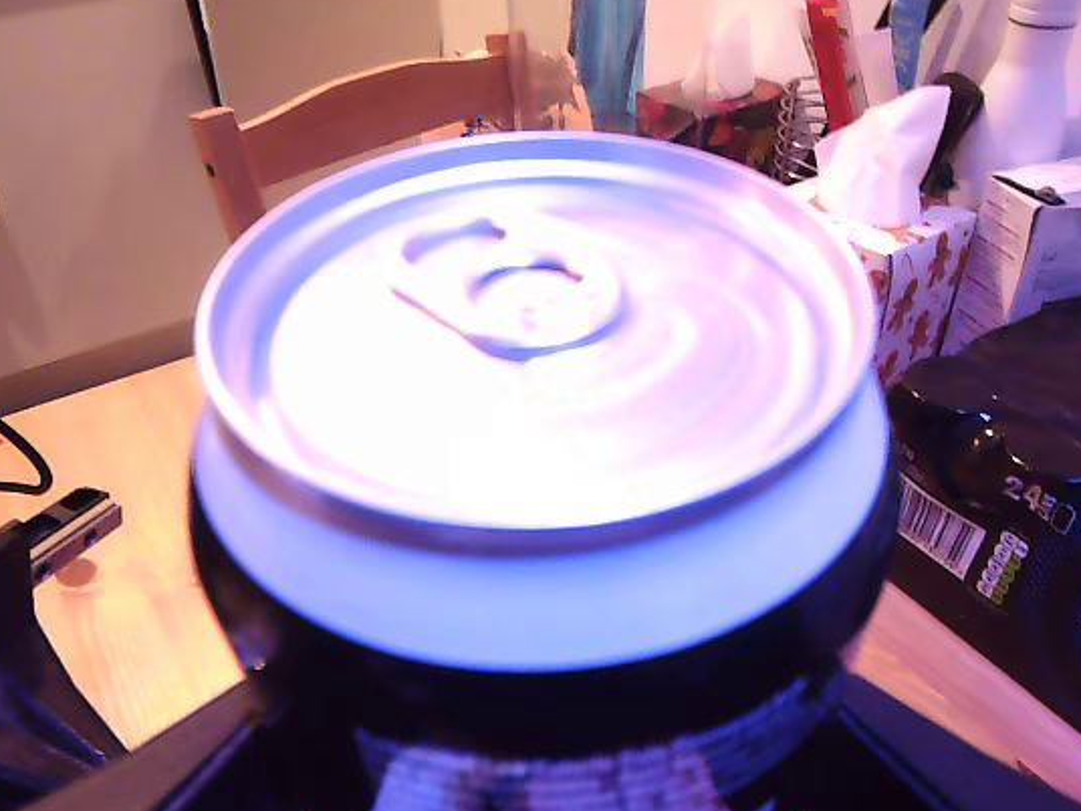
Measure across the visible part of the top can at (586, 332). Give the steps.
Actual size ≈ 5.1 cm
Opposite edges: (196, 332), (874, 332)
Size in the image = 874 − 196 = 678 px
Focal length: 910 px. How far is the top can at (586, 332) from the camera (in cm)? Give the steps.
Depth = focal length × actual size ÷ size in the image = 910 × 5.1 ÷ 678 = 6.8 cm
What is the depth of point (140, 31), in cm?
161.5
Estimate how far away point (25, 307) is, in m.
1.76
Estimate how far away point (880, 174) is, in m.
0.62
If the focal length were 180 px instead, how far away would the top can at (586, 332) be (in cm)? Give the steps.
Depth = focal length × actual size ÷ size in the image = 180 × 5.1 ÷ 678 = 1.4 cm
